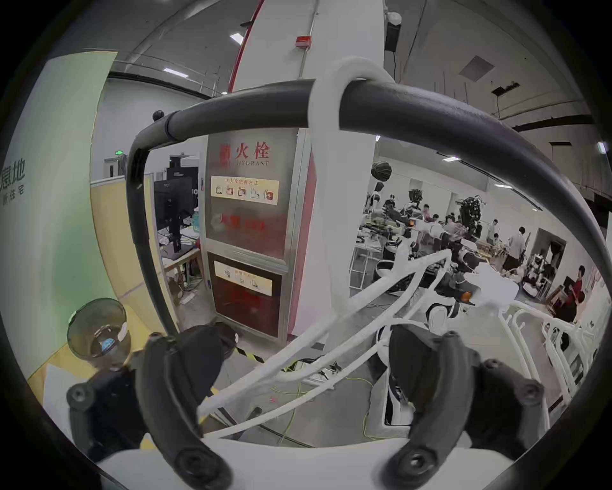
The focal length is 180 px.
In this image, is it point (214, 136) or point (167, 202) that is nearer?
point (214, 136)

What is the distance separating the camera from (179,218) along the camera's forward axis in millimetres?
1208

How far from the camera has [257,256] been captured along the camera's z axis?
1001mm

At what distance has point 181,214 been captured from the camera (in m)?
1.242

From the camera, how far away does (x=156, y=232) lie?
2.968 ft

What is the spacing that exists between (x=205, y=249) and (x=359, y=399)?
63.14 inches

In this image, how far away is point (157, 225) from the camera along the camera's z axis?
998mm

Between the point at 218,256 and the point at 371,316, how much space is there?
1.693m

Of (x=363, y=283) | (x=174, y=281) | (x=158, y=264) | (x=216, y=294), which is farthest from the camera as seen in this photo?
(x=363, y=283)

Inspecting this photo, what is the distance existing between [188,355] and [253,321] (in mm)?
1302

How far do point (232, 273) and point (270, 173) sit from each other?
0.673 metres

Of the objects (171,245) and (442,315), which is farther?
(171,245)

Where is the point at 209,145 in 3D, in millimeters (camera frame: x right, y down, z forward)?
(-559, -579, 853)

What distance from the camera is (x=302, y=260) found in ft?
3.531

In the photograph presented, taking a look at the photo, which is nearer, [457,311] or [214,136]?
[214,136]

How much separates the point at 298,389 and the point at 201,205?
56.37 inches

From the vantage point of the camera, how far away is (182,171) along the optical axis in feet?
6.120

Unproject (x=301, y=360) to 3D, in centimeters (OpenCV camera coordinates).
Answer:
(-3.5, 93.2, 128.2)

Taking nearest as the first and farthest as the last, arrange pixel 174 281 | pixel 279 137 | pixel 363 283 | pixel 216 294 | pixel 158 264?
pixel 279 137 < pixel 158 264 < pixel 216 294 < pixel 174 281 < pixel 363 283

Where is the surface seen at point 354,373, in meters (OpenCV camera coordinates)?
(0.411, 1.085, 1.250)

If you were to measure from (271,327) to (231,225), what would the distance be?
2.465 feet

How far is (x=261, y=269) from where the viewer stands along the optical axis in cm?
102.2

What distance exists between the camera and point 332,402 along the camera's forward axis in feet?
3.318
